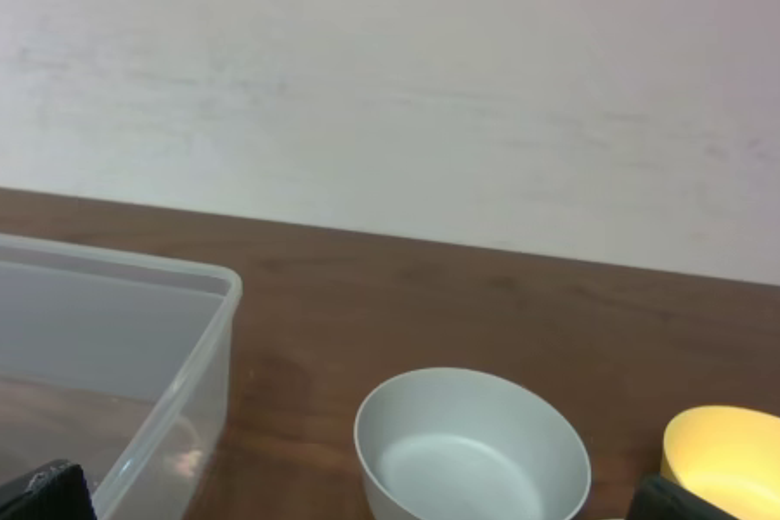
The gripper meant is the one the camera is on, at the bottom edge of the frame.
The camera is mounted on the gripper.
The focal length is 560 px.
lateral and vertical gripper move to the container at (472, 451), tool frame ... Right 2.9 inches, then down 5.9 inches
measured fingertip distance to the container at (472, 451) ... 10.4 inches
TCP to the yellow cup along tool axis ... 7.6 inches
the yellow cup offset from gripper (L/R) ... Right 9.2 inches
